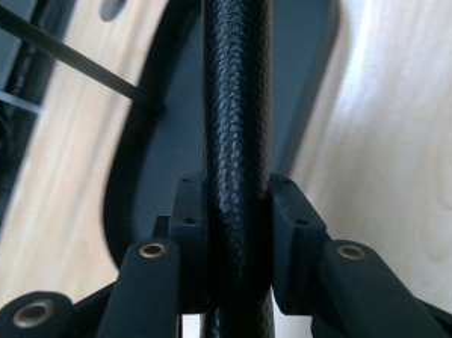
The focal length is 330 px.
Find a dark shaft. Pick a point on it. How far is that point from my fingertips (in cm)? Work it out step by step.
Where the fingertips would meet: pixel (229, 203), depth ≈ 11.4 cm
Dark shaft: pixel (238, 322), depth ≈ 8.7 cm
Forward = object depth - fingertip depth = 8.7 - 11.4 = -2.7 cm
Right of the fingertips ≈ 0.0 cm
Down from the fingertips ≈ 3.0 cm
Straight-line distance = √(forward² + right² + down²) = √((-2.7)² + 0.0² + 3.0²) = 4.0 cm
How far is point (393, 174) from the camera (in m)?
0.199
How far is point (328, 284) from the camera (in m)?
0.067
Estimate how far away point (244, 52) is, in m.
0.090
